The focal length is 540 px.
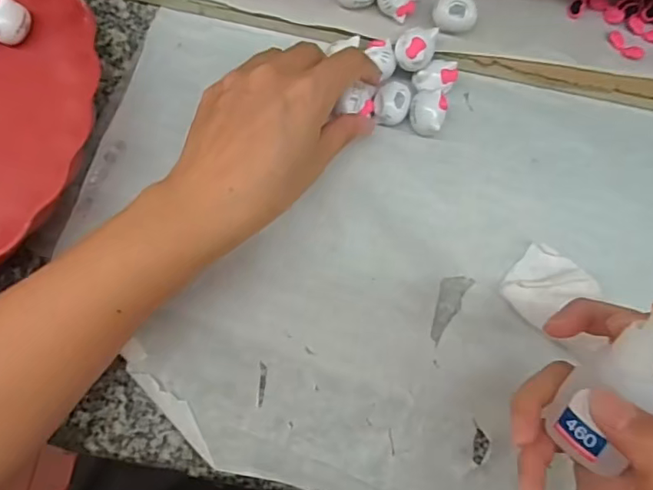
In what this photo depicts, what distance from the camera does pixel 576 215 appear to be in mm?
310

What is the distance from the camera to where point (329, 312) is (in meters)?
0.298

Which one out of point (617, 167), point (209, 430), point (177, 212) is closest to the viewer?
point (177, 212)

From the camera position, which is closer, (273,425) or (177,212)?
(177,212)

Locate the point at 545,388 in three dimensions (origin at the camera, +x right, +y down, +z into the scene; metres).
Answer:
(0.095, 0.062, 0.237)

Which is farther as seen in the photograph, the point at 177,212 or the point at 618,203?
the point at 618,203

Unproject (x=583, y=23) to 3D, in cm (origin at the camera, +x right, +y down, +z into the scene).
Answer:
(15.7, -13.6, 32.3)

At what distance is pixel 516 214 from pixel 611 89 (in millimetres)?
96

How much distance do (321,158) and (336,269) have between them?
0.221 feet

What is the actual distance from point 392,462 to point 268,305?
104 millimetres

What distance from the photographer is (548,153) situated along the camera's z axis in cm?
31.9

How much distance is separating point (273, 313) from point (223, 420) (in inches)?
2.39

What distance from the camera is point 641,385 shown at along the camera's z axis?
8.12 inches

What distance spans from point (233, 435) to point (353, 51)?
20.6 centimetres

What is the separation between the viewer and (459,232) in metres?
0.308

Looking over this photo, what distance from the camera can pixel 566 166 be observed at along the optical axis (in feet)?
1.038

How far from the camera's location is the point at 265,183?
239 mm

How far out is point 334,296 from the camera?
0.980 feet

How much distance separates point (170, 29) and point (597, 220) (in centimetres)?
28.1

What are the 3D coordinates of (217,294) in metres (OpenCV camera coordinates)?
(-0.059, 0.027, 0.295)

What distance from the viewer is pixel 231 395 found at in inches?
11.44

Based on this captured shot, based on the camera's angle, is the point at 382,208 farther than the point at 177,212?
Yes

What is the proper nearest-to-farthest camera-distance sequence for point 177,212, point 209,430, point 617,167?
point 177,212, point 209,430, point 617,167
